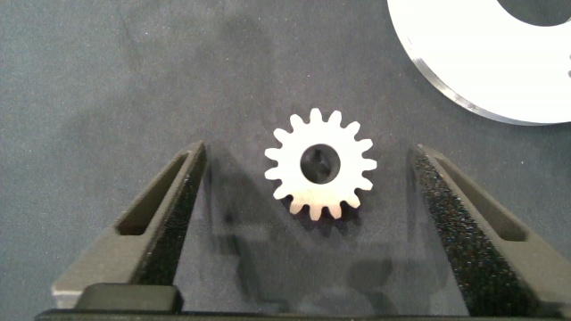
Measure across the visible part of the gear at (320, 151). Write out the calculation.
Actual span ≈ 3.8 cm
Edge pixels: (320, 112), (320, 215)
Span in the image = 215 − 112 = 103 px
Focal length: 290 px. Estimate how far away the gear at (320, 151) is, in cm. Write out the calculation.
Distance from the camera = focal length × actual span / span in the image = 290 × 3.8 / 103 = 10.7 cm
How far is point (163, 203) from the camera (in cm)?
8.7
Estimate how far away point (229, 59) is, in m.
0.136
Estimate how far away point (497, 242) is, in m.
0.076
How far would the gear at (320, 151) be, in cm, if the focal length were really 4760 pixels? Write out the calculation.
Distance from the camera = focal length × actual span / span in the image = 4760 × 3.8 / 103 = 175.6 cm
